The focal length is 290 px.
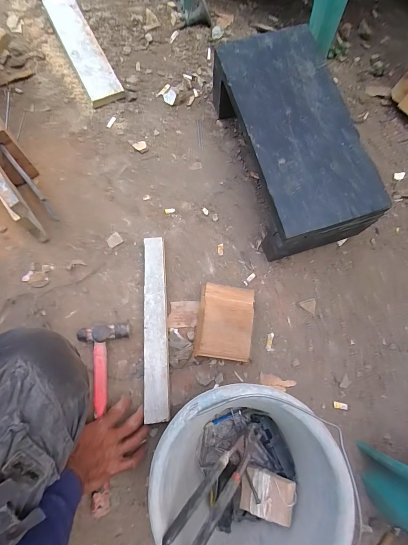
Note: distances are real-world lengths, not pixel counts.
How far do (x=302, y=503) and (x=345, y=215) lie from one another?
1.455 ft

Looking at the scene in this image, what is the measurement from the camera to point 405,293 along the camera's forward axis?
1.969 feet

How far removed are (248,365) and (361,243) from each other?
1.137ft

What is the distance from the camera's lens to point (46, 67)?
67.8cm

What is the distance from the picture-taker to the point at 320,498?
409 millimetres

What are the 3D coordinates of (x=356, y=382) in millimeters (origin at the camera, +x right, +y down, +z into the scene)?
(293, 211, 562)

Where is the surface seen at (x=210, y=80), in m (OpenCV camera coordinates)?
(0.015, -0.455, 0.696)

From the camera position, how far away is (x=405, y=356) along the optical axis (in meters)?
0.571

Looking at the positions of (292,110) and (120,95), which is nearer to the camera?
(292,110)

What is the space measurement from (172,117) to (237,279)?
40.5 cm

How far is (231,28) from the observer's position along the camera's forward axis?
0.721 meters

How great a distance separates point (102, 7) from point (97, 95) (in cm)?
25.6

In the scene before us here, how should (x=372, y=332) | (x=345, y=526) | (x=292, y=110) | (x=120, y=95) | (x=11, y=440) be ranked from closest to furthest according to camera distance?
(x=11, y=440)
(x=345, y=526)
(x=292, y=110)
(x=372, y=332)
(x=120, y=95)

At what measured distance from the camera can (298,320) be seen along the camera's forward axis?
0.591m

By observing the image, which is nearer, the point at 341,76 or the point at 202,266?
the point at 202,266

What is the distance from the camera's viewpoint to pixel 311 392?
0.556 meters

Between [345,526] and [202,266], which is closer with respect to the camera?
[345,526]

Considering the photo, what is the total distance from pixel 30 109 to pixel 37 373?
656 mm

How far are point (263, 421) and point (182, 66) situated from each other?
795mm

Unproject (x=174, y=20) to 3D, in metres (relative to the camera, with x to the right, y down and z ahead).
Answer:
(-0.072, -0.609, 0.711)

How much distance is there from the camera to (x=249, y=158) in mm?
659

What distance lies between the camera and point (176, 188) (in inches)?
25.60

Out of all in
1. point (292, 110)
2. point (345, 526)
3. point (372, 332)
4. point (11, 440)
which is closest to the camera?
point (11, 440)
